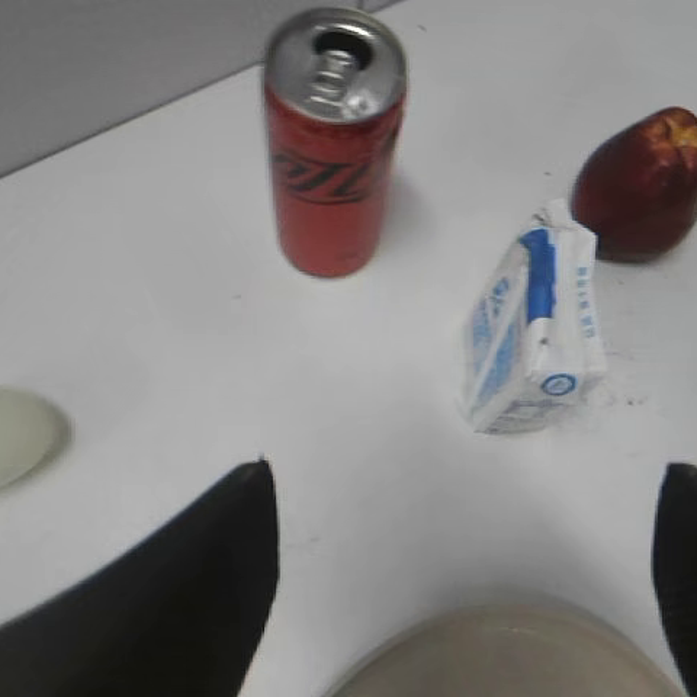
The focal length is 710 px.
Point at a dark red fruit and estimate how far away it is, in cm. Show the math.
Location: (642, 183)
Endpoints: (614, 135), (683, 238)
Apparent span = sqrt((683 - 614)**2 + (238 - 135)**2) = 124 px
Actual span ~ 6.8 cm
Distance = focal length * actual span / apparent span = 710 * 6.8 / 124 = 38.9 cm
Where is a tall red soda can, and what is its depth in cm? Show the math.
Location: (331, 144)
Endpoints: (267, 143), (397, 143)
Apparent span = 397 - 267 = 130 px
Actual span ~ 5.3 cm
Distance = focal length * actual span / apparent span = 710 * 5.3 / 130 = 28.9 cm
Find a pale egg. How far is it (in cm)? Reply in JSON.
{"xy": [12, 437], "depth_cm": 32.8}
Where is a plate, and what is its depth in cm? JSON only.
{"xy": [507, 659], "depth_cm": 31.7}
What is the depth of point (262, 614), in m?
0.111
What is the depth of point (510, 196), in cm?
43.4
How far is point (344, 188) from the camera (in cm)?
30.7
